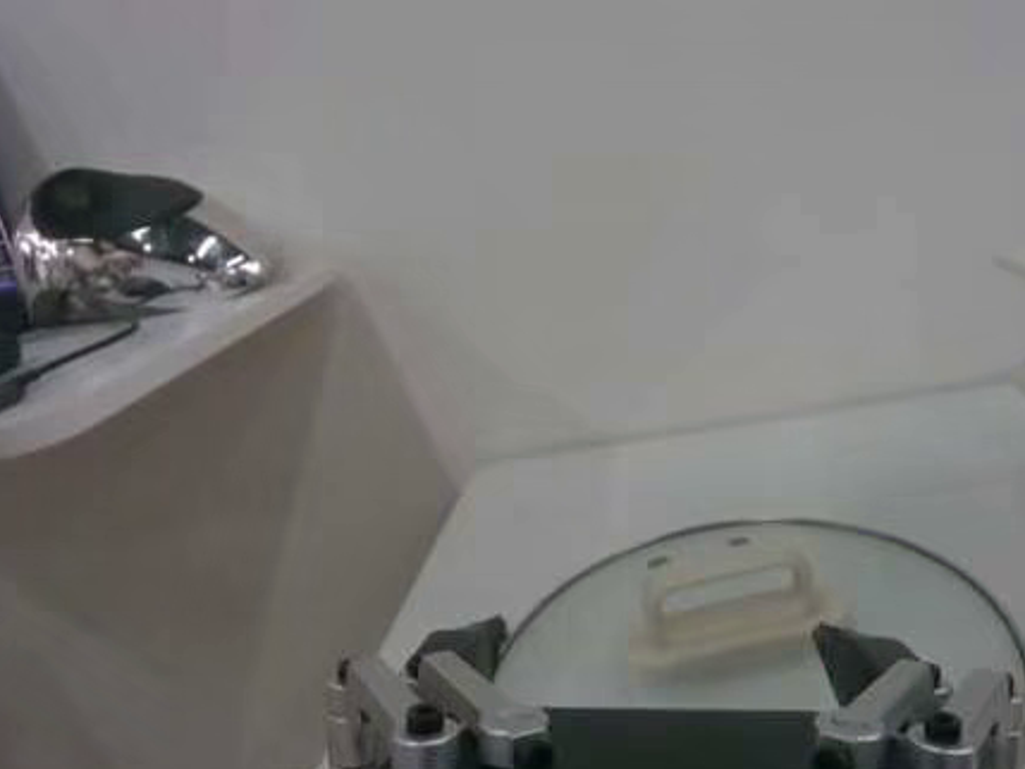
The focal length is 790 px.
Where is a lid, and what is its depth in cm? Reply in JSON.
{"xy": [679, 629], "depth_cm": 39.7}
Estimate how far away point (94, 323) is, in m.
0.596
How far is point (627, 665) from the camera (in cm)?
43.6
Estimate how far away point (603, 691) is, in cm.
42.3
